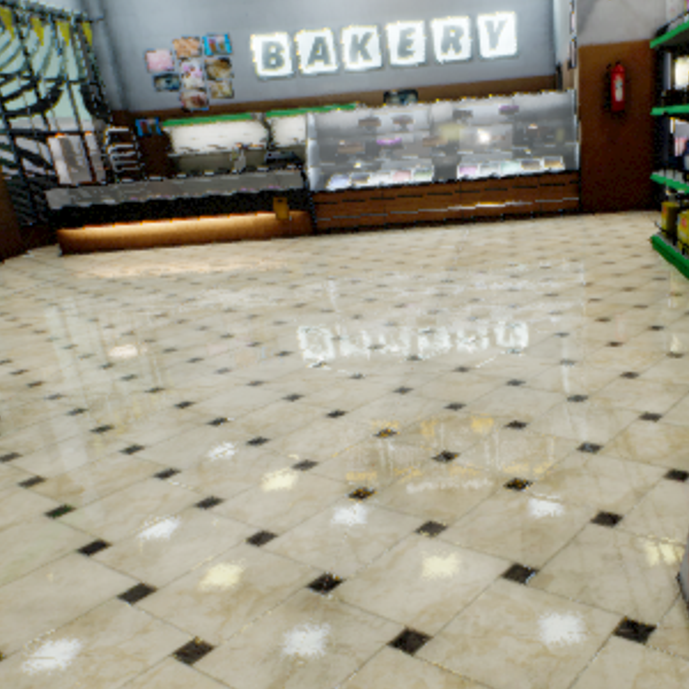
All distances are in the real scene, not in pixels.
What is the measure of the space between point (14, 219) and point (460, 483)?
12059 millimetres

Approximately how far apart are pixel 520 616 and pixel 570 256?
6.15 m

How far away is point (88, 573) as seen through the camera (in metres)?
2.69

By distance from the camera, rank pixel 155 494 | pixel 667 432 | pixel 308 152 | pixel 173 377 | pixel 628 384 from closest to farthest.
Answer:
pixel 667 432 → pixel 155 494 → pixel 628 384 → pixel 173 377 → pixel 308 152

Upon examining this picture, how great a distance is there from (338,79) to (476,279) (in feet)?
34.3

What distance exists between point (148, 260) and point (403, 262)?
13.7ft

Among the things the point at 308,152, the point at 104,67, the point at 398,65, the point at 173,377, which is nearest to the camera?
the point at 173,377

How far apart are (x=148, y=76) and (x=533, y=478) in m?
16.1

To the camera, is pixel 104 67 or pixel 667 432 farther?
pixel 104 67

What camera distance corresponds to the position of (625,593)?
1987 mm

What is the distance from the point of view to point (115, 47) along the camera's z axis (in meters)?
17.1

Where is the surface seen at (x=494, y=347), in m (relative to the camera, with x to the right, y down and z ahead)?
(0.98, 0.03, 4.67)

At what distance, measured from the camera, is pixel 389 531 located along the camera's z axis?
2.60 m

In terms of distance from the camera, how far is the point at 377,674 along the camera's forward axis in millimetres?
1870

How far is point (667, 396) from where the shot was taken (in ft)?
11.3

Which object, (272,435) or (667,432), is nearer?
(667,432)

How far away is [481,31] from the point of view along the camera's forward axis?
50.3 feet

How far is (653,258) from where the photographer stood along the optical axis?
273 inches

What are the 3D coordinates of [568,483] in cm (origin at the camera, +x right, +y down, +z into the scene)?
(88, 54, 272)

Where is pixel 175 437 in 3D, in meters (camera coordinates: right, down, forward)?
(-0.81, 0.49, 3.90)

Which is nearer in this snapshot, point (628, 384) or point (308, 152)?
point (628, 384)

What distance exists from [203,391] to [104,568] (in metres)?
1.98

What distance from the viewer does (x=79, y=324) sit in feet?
23.3
